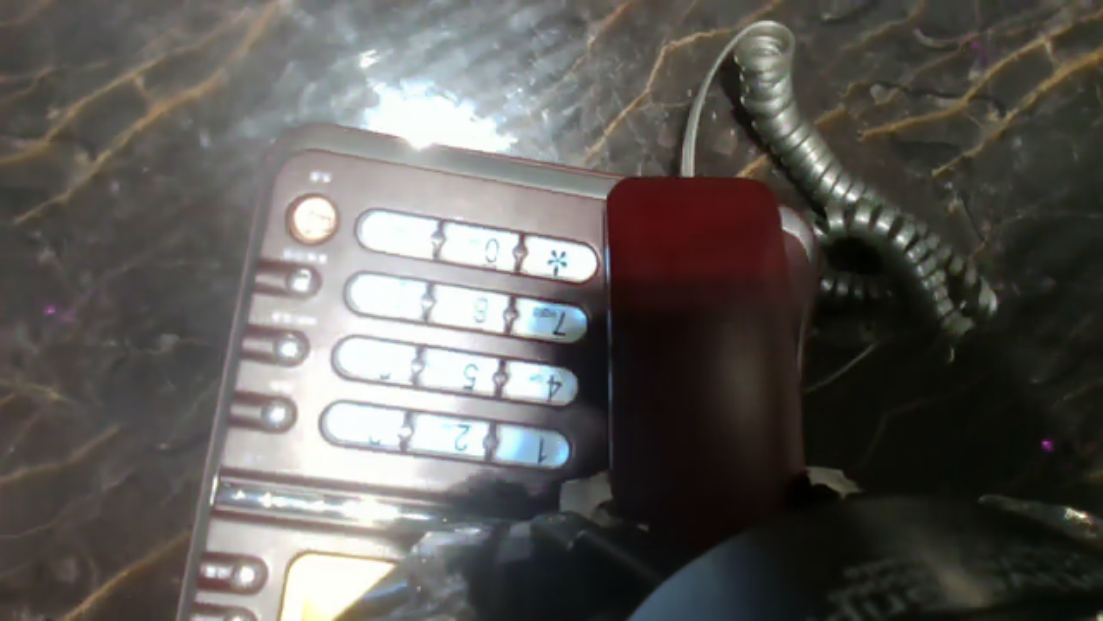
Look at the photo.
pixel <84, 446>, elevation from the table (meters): 0.000
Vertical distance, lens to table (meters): 0.253
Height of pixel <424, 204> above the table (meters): 0.030
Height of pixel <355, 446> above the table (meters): 0.044
